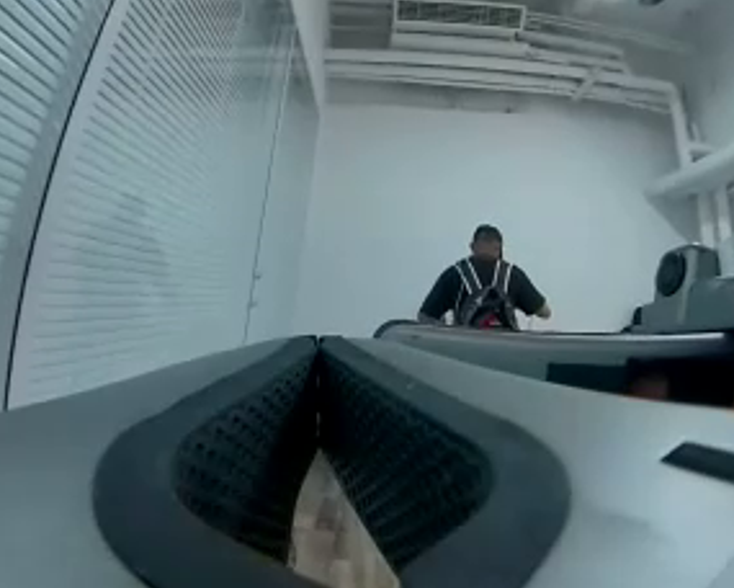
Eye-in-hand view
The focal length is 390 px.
Operator: The point at (x=459, y=11) or the point at (x=63, y=248): which one is nearer the camera? Return JSON.
Robot: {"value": "point at (x=63, y=248)"}
Operator: The distant person at (x=488, y=279) or the point at (x=403, y=246): which one is nearer the camera? Return JSON.
Robot: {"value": "distant person at (x=488, y=279)"}
Operator: The point at (x=248, y=21) or the point at (x=99, y=181): which one is nearer the camera? Return JSON.
Robot: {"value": "point at (x=99, y=181)"}
Operator: The point at (x=377, y=284) or the point at (x=91, y=284): which one is nearer the camera? Return JSON.
Robot: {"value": "point at (x=91, y=284)"}
Operator: What's the distance between the point at (x=99, y=181) and the point at (x=403, y=246)? Measure in meters. Return JSON.
Robot: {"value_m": 2.18}
